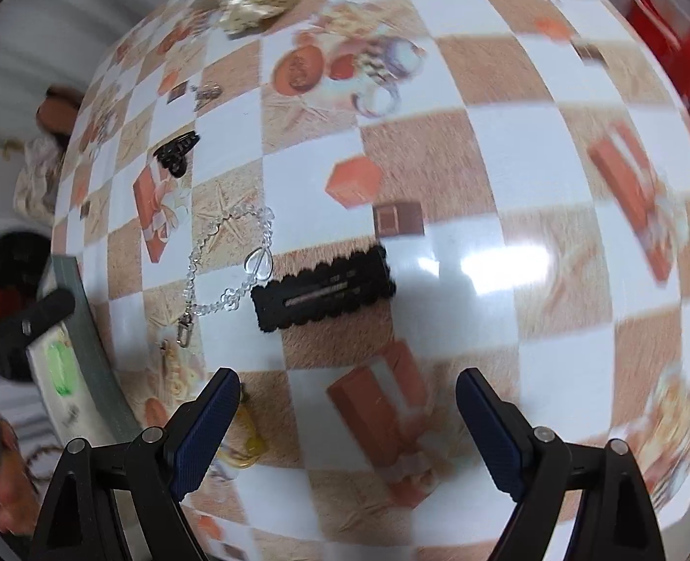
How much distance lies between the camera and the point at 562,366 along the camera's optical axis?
4.83 inches

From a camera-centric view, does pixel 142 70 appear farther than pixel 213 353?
Yes

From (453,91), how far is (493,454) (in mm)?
181

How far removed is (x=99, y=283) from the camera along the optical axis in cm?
22.9

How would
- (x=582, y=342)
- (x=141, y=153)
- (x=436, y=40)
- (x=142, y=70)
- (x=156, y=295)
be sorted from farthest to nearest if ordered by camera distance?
(x=142, y=70) > (x=141, y=153) > (x=156, y=295) > (x=436, y=40) > (x=582, y=342)

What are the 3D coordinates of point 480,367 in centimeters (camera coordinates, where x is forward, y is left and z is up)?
(13.6, -6.8, -4.3)

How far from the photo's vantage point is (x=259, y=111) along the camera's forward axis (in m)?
0.182

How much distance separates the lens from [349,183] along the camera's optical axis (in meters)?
0.160

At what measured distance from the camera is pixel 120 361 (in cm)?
21.4

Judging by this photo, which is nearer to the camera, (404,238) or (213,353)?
(404,238)

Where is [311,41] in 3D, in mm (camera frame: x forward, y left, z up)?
(175, 26, 181)

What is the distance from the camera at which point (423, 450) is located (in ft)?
0.463

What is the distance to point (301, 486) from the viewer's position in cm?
15.9

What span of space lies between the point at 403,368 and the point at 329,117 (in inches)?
5.97

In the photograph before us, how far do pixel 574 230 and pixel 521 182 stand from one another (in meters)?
0.039

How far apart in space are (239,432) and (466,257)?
17.5 centimetres

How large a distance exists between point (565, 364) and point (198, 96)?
12.78 inches

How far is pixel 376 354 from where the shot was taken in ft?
0.498

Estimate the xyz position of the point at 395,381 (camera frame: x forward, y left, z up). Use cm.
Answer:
(14.8, -2.6, -5.2)

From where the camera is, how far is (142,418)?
20.4 centimetres

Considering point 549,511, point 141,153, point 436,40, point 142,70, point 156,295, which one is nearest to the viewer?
point 549,511

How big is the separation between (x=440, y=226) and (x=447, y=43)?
0.133 metres
